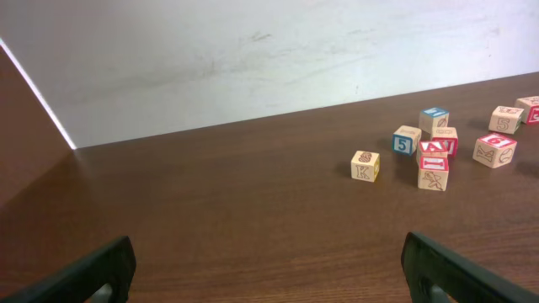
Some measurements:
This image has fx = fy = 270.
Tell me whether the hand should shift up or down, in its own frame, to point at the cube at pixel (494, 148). down
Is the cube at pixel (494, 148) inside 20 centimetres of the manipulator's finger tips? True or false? false
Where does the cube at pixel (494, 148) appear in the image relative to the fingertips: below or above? above
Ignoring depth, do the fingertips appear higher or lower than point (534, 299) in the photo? higher
